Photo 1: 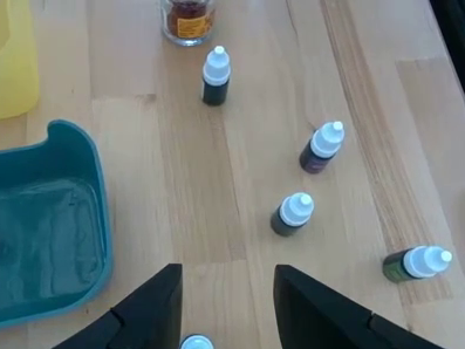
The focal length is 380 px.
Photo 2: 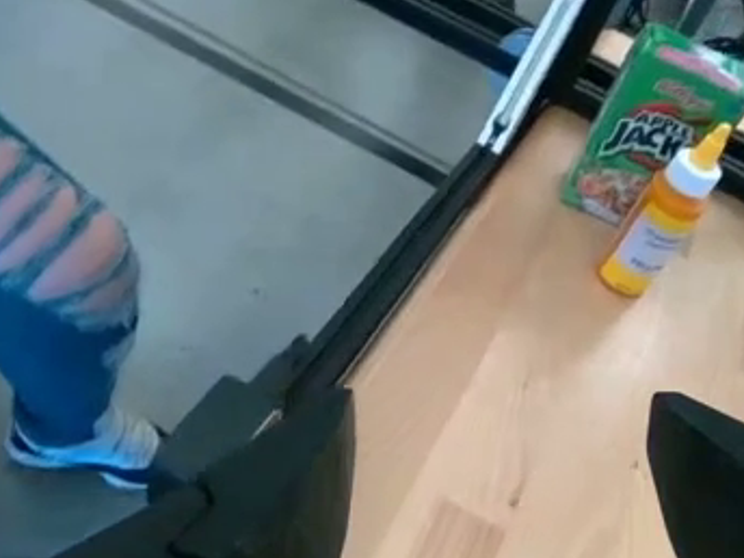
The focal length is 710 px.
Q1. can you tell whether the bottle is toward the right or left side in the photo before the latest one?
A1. Right.

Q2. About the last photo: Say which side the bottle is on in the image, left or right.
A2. Right.

